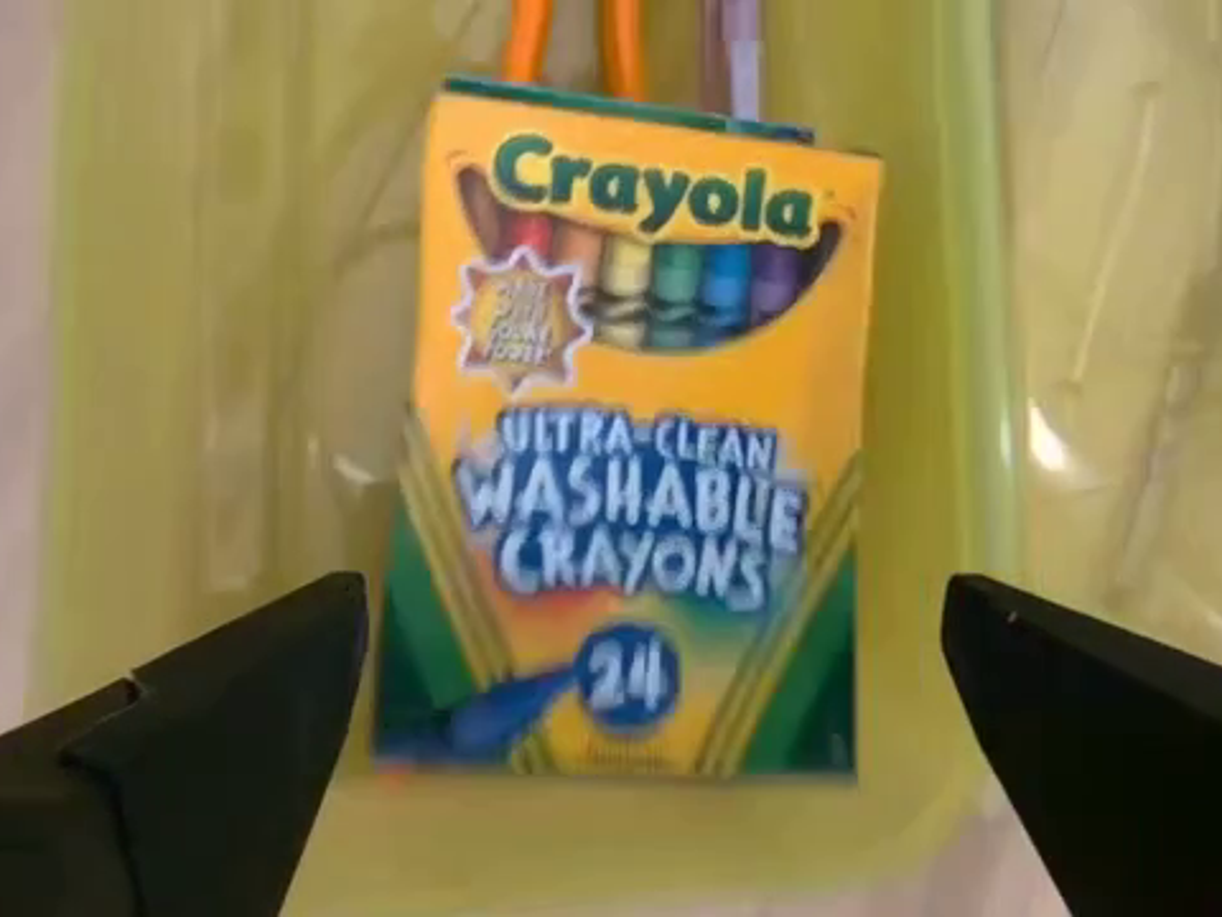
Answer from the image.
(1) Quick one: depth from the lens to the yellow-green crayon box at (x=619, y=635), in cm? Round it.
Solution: 12cm
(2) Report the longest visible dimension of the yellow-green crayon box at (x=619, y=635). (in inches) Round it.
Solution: 4in
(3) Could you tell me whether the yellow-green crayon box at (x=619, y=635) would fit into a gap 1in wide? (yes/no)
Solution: no
